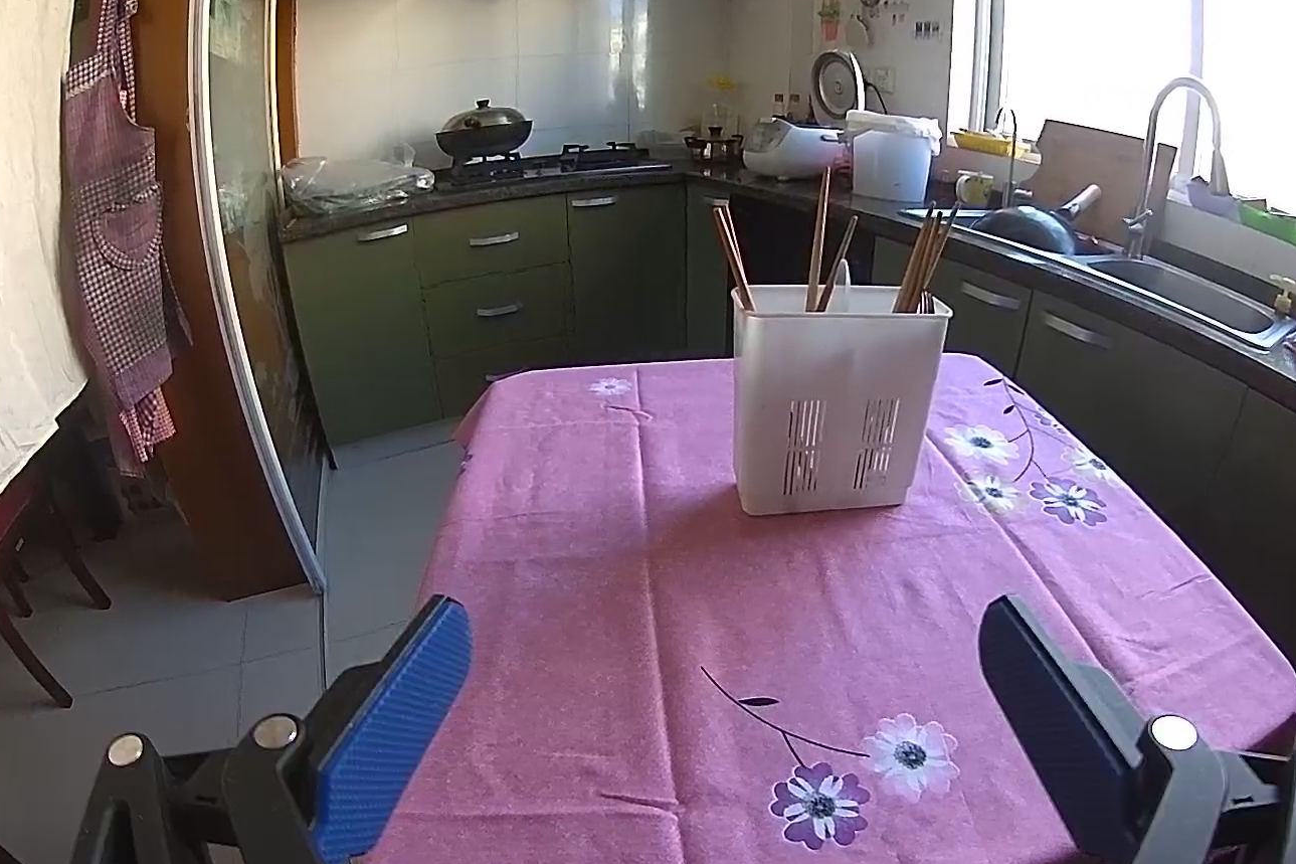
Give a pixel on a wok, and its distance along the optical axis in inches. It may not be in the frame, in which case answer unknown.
484,134, 64.7 inches

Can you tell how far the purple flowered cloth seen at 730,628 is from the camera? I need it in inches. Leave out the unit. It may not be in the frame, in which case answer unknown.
14.1

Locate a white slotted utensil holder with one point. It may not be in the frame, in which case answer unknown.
840,398

